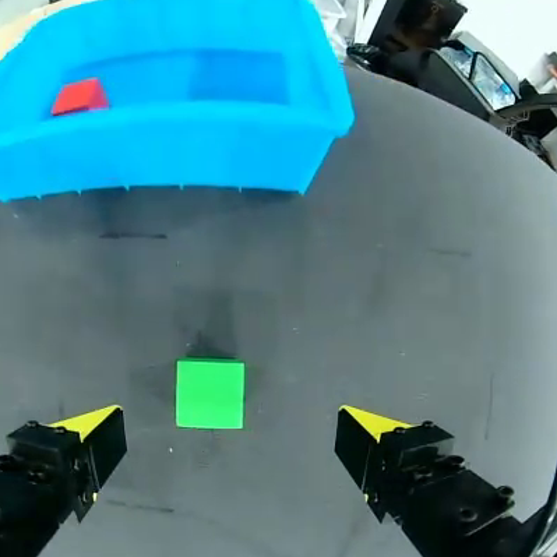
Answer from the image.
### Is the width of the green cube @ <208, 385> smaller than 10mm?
No

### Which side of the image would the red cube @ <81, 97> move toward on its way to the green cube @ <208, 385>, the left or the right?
right

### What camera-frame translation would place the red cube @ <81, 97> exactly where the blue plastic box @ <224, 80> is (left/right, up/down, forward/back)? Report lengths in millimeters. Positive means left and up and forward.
[-91, +32, +38]

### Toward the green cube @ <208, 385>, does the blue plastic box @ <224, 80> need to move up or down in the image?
down

